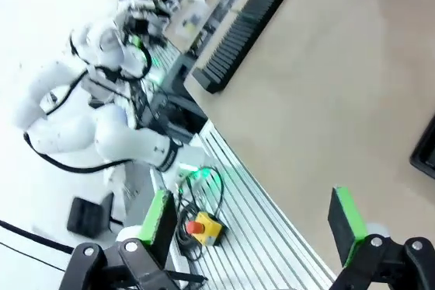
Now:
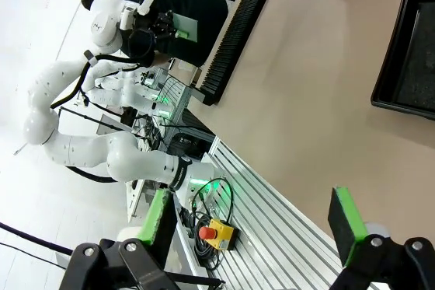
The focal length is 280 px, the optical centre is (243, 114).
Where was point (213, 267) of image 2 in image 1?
[194, 258]
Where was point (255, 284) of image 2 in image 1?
[237, 284]
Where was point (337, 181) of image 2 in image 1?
hidden
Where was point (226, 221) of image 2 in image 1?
[213, 215]
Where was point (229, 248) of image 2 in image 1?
[214, 244]
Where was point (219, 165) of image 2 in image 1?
[210, 152]
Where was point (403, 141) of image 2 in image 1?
[430, 206]
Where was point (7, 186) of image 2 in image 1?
out of view
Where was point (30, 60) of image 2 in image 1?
[22, 3]
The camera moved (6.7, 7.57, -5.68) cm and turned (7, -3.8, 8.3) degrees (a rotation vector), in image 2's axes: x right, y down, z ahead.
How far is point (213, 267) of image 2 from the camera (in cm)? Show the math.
In image 1: (194, 258)
Lens distortion: too large to triangulate
Estimated depth ≈ 81.5 cm
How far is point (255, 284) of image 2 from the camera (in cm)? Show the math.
In image 1: (237, 284)
Lens distortion: too large to triangulate
Estimated depth ≈ 62.8 cm
